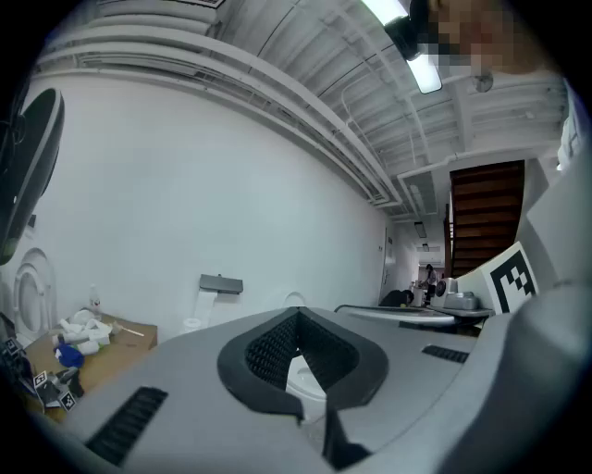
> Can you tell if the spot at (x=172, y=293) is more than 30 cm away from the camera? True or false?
True.
